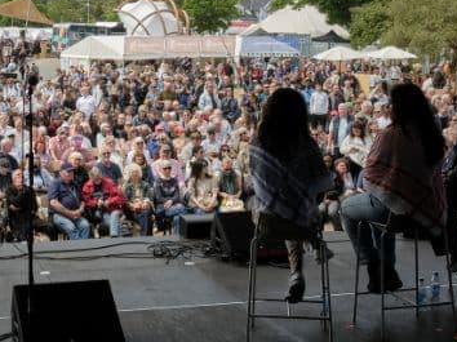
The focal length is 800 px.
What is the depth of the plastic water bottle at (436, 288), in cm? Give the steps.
Edges: (435, 271), (435, 301)
Physical size ≈ 15.0 cm
Size in the image = 301 - 271 = 30 px
Depth = focal length × physical size / size in the image = 800 × 15.0 / 30 = 400.0 cm
